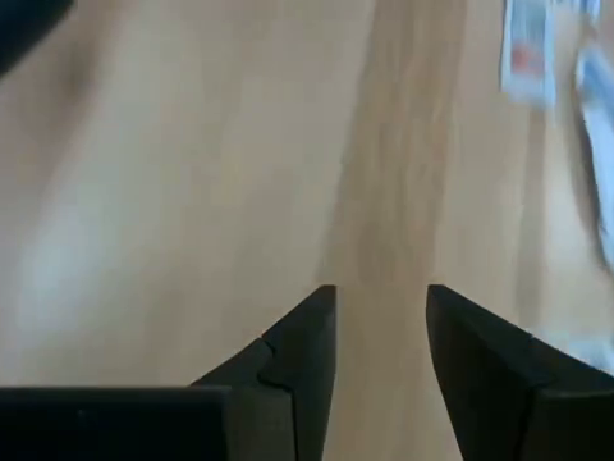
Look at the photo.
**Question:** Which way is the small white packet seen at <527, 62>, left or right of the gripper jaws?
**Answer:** Right, that's it.

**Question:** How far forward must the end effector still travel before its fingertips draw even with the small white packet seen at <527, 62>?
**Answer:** Close to 13.2 cm.

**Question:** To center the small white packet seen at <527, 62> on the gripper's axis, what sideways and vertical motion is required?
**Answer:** You'd move 8.2 cm right and 6.6 cm up.

